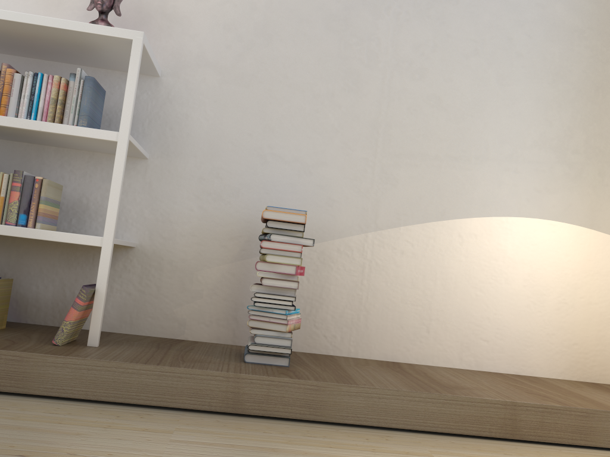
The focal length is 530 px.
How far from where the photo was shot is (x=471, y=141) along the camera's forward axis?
2.95 metres

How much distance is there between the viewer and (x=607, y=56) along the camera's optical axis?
3.07 meters

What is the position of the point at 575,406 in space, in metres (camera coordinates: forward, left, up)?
(2.18, -1.12, -0.74)

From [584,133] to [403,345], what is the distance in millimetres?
1595

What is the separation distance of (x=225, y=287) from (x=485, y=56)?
1.94 m

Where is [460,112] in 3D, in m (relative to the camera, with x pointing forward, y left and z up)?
(2.96, -0.87, 0.65)

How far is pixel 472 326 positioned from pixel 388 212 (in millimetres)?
778

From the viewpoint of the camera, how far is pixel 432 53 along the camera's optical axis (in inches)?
117

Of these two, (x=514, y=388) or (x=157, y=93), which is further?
(x=157, y=93)

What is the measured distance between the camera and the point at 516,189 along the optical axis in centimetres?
296

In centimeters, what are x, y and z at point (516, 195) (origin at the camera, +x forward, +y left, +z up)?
(296, -118, 18)

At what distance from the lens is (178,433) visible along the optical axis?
1761mm

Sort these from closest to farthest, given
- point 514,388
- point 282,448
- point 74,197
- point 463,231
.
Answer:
point 282,448, point 514,388, point 74,197, point 463,231

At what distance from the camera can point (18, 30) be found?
240 cm

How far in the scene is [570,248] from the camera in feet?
9.73

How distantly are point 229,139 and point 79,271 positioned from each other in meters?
1.03

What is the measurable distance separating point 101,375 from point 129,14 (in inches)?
74.3

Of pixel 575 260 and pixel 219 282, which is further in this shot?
pixel 575 260

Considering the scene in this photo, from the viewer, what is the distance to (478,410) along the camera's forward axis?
2126 mm

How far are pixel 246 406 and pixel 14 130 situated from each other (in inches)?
64.2

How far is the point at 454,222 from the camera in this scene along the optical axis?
114 inches

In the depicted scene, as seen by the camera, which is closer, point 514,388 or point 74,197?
point 514,388

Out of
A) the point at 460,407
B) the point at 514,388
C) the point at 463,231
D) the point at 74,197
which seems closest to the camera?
the point at 460,407
